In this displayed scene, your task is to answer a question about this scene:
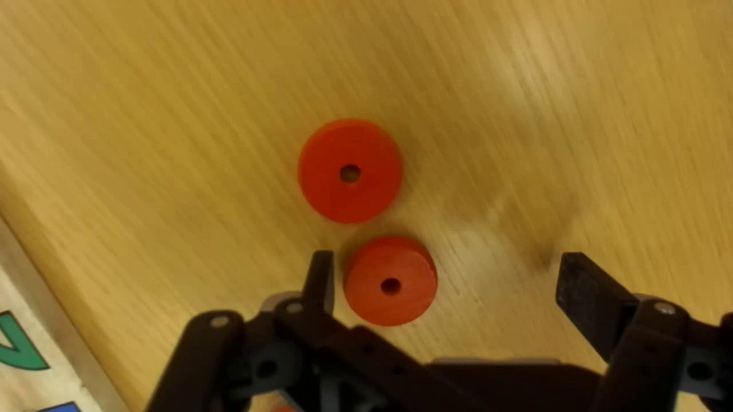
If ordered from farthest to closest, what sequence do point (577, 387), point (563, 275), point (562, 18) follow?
point (563, 275)
point (562, 18)
point (577, 387)

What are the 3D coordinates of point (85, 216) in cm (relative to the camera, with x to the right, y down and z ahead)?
(-10.3, 0.2, 15.2)

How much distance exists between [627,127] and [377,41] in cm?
9.2

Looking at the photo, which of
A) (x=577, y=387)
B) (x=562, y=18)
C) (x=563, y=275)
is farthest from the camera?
(x=563, y=275)

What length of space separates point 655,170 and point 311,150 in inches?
4.89

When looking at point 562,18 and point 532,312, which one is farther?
point 532,312

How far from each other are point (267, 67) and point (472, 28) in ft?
0.219

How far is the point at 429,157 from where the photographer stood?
149 mm

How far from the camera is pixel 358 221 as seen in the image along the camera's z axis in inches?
5.82

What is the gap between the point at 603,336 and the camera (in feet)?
0.428

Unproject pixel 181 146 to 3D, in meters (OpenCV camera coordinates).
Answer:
(-0.064, -0.022, 0.145)

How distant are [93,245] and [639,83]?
202 millimetres

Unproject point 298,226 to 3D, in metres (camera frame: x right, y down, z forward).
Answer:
(-0.026, 0.007, 0.157)

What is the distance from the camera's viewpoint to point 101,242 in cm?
15.6

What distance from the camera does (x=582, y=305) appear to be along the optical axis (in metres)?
0.143

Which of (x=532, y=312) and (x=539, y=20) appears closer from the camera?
(x=539, y=20)

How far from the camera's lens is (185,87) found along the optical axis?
0.138 metres

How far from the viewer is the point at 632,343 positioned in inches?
3.69

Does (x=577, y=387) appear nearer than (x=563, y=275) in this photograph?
Yes

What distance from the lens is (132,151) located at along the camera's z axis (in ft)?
0.475

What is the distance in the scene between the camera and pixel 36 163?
14.5 centimetres

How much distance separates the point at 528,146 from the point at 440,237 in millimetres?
45
